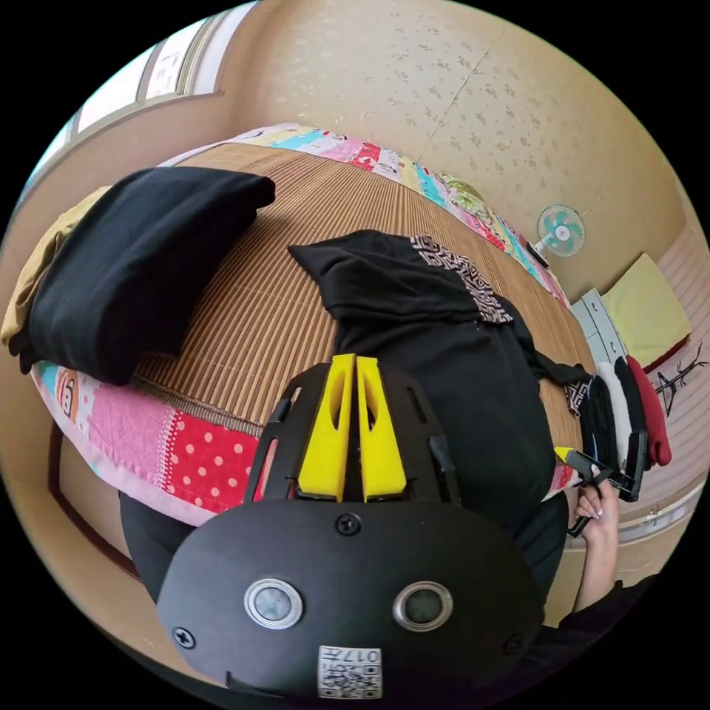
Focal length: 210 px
Quick one: the spot at pixel (373, 302) nearer the lens than the spot at pixel (197, 431)? Answer: no
Which is nearer to us in this shot, the spot at pixel (513, 253) or the spot at pixel (497, 363)? Answer: the spot at pixel (497, 363)
What's the distance to the spot at pixel (475, 433) from the camera position? Answer: around 26.3 centimeters
What distance is the spot at pixel (461, 446) from the camera at? Answer: around 24.9 centimeters
depth from camera for the spot at pixel (234, 243) Answer: around 28.1 centimeters
